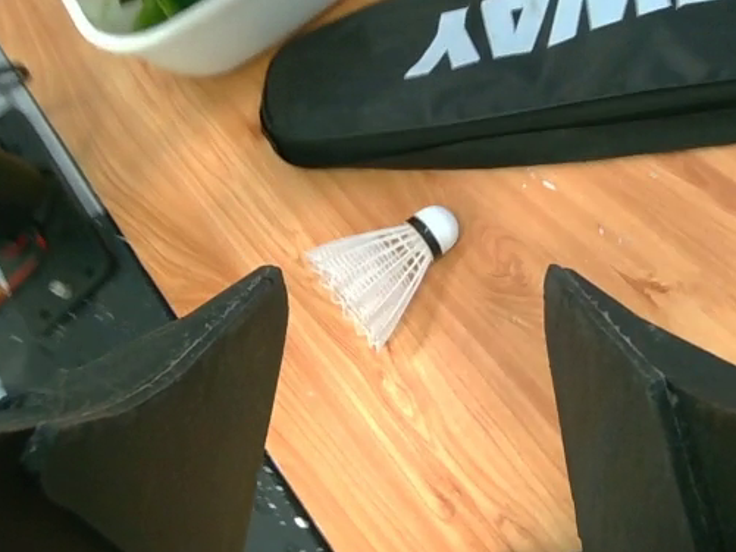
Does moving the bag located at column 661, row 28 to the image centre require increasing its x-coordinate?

No.

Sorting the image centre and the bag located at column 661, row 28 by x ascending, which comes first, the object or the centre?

The centre.

